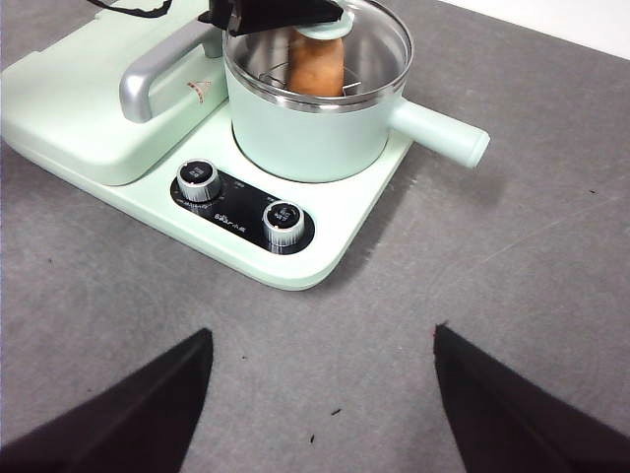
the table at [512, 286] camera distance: 415 mm
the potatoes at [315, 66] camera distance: 361 mm
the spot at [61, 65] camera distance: 419 mm
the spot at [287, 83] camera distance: 383 mm
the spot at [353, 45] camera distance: 417 mm
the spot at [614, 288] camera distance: 420 mm
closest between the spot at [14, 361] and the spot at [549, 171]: the spot at [14, 361]
